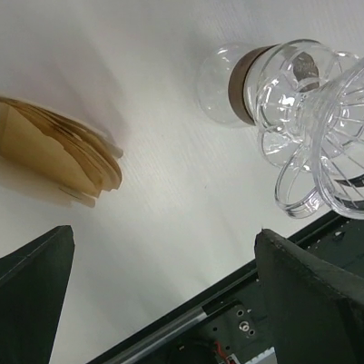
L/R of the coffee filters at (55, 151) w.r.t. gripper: left
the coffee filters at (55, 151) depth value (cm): 29.4
